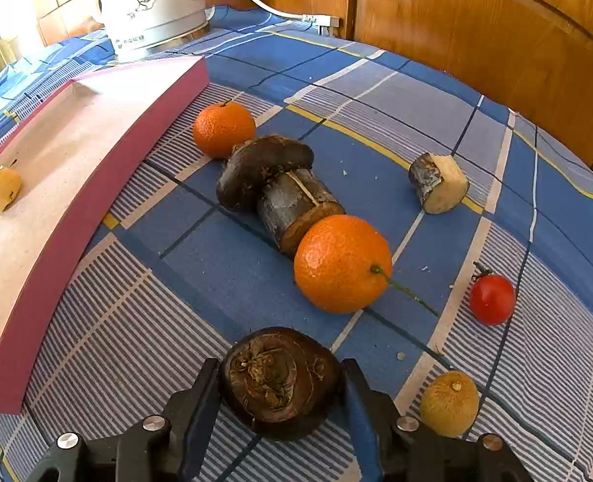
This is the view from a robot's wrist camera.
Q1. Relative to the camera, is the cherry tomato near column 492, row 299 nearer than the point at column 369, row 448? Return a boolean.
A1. false

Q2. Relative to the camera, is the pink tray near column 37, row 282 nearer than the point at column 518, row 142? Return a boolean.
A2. true

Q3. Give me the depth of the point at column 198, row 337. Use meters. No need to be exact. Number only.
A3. 0.12

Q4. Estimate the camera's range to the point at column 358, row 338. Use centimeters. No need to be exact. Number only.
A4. 13

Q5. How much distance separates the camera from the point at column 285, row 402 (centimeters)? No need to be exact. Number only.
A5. 9

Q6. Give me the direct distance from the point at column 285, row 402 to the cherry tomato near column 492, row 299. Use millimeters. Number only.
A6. 109

